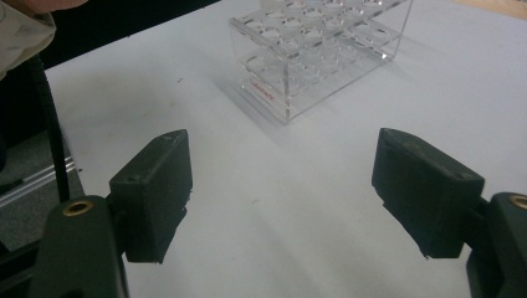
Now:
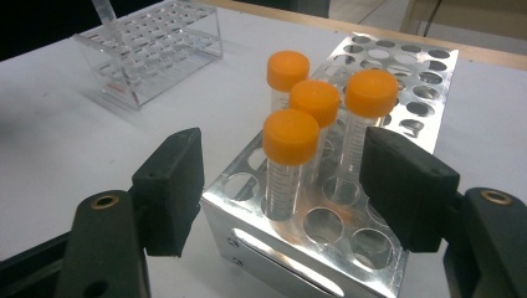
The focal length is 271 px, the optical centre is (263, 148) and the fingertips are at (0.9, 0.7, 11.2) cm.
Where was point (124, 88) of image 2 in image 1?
[277, 95]
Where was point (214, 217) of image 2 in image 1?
out of view
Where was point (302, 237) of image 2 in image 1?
out of view
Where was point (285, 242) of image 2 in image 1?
out of view
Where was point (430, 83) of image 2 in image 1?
out of view
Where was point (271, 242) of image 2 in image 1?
out of view
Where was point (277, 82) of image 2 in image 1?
out of view
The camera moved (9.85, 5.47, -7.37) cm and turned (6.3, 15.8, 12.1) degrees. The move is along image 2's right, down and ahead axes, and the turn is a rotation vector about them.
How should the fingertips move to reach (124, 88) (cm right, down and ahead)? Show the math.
Match in image 1: (277, 95)
Lens distortion: small
Corrected for the turn = (277, 95) rotated by (-6.3, -15.8, -12.1) degrees = (193, 131)
Shift in x = 193 - 124 = 69 px
Pixels from centre = 193 - 263 = -70 px
Depth = (focal length * move right - pixels from centre * move ahead) / shift = (271 * 9.85 - (-70) * (-7.37)) / 69 = (2669.35 - 515.9) / 69 = 2153.45 / 69 = 31.2 cm
Right of the camera = (x - centre x) * depth / focal length = (124 - 263) * 31.2 / 271 = -16.0 cm
Down from the camera = (y - centre y) * depth / focal length = (88 - 148) * 31.2 / 271 = -6.9 cm
Offset = (right, down, depth) - fingertips = (-16.0, -6.9, 31.2) - (0.9, 0.7, 11.2) = (-16.9, -7.6, 20.0) cm
Between the fingers? no
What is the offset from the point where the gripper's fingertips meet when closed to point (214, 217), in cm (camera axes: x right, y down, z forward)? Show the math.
Match in image 1: out of view, so can't triangulate
Estimated depth ≈ 15.3 cm
Right of the camera = (x - centre x) * depth / focal length = (214 - 263) * 15.3 / 271 = -2.8 cm
Down from the camera = (y - centre y) * depth / focal length = (217 - 148) * 15.3 / 271 = 3.9 cm
Offset = (right, down, depth) - fingertips = (-2.8, 3.9, 15.3) - (0.9, 0.7, 11.2) = (-3.7, 3.2, 4.1) cm
Between the fingers? no
